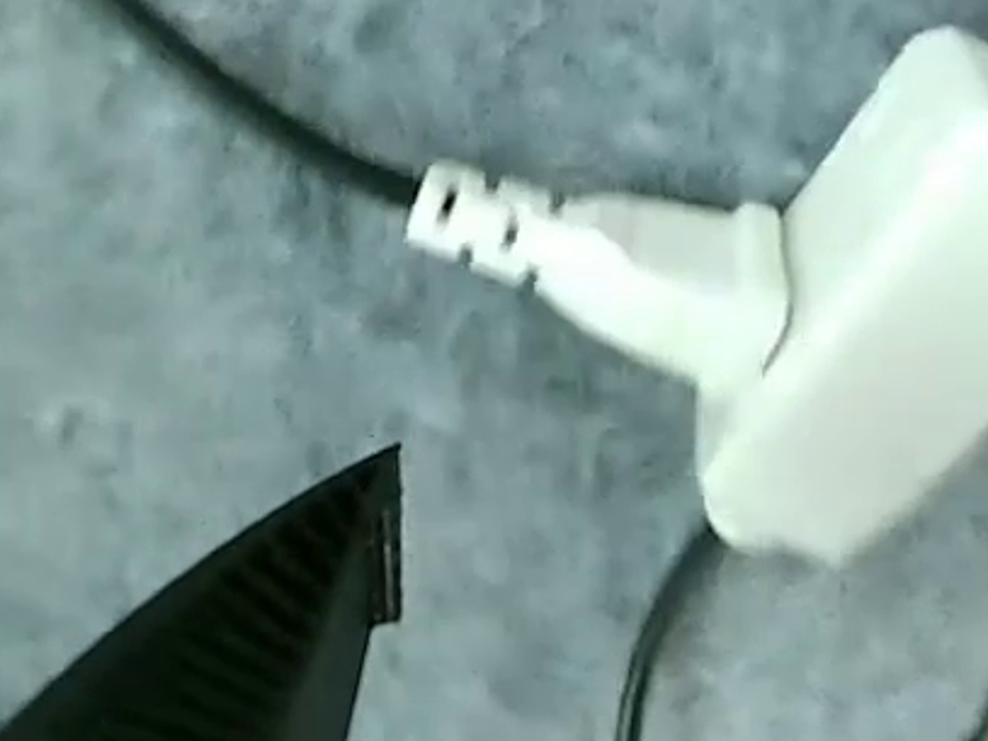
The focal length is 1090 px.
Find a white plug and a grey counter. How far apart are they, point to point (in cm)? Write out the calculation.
White plug: at (940, 312), depth ≈ 9.5 cm
Grey counter: at (40, 178), depth ≈ 12.1 cm
Gap across the image ≈ 8.9 cm
Depth gap = 12.1 - 9.5 = 2.6 cm
Total distance = √(gap across the image² + depth gap²) = √(8.9² + 2.6²) = 9.3 cm
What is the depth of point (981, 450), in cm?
13.8
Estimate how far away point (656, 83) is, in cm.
11.7
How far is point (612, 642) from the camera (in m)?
0.150
